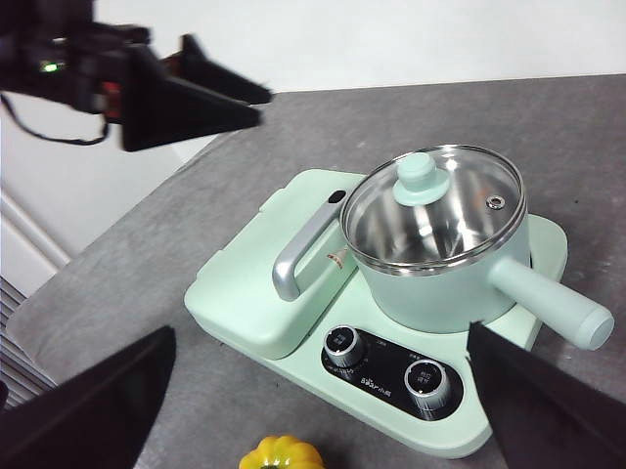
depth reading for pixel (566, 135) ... 0.601 metres
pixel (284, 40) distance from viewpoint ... 0.980 metres
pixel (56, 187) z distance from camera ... 1.397 metres
